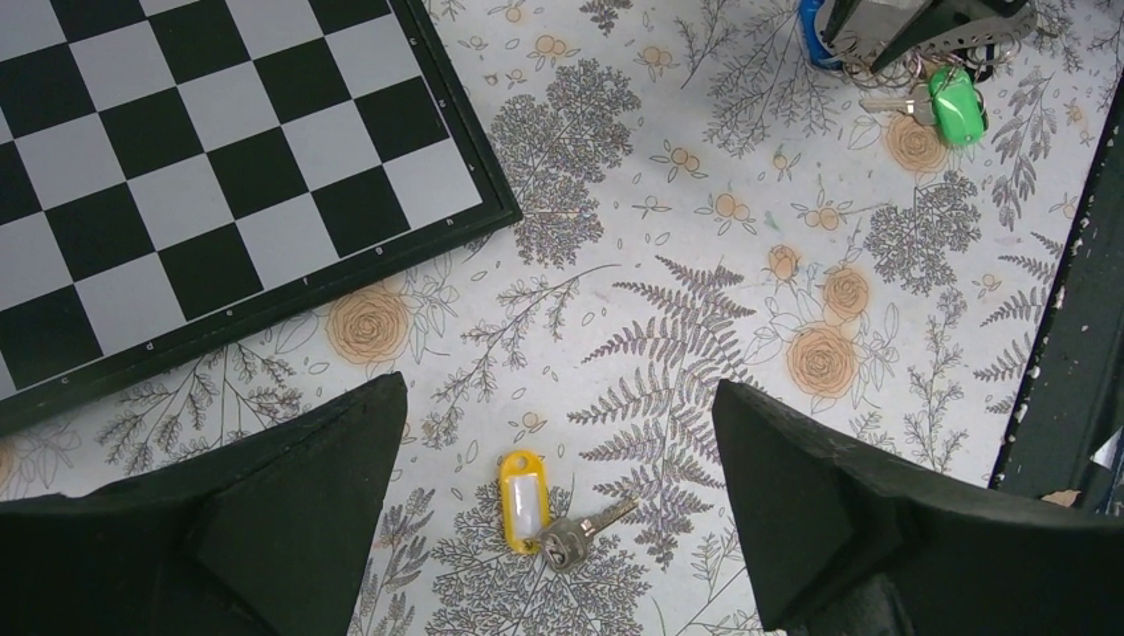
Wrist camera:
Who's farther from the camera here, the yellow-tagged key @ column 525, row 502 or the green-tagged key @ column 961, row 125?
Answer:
The green-tagged key
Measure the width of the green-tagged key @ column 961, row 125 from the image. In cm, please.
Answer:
2.6 cm
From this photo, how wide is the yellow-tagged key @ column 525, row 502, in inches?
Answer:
0.9 in
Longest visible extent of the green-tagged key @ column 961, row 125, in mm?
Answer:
47 mm
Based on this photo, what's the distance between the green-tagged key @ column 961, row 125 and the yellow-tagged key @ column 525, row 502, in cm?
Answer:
32.4 cm
